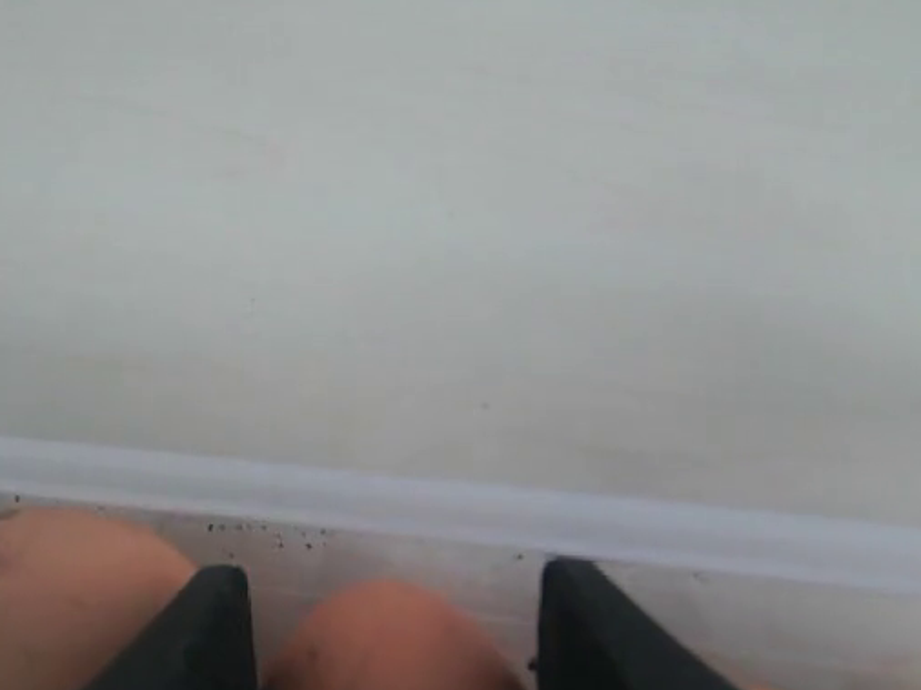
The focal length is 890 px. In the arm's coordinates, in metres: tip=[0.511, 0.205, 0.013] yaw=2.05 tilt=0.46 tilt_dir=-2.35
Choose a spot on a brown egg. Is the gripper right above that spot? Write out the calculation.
Brown egg: pixel (4, 610)
Going straight down, the gripper lands at: (419, 588)
Gap right in the picture ≈ -0.052 m
Gap up in the picture ≈ 0.001 m
Picture right, in the arm's axes = (cos(yaw), sin(yaw)) = (cos(2.05), sin(2.05)) = (-0.461, 0.887)
Picture up, in the arm's axes = (-sin(yaw), cos(yaw)) = (-0.887, -0.461)
Move = gap right × picture right + gap up × picture up = -0.052 × (-0.461, 0.887) + 0.001 × (-0.887, -0.461) = (0.023, -0.047) m
Target = tip + move = (0.511, 0.205) + (0.023, -0.047) = (0.534, 0.158) m
Distance to move = √(0.023² + (-0.047)²) = 0.052 m
Lined up (within 0.02 m)? 0.052 ≥ 0.02, so no
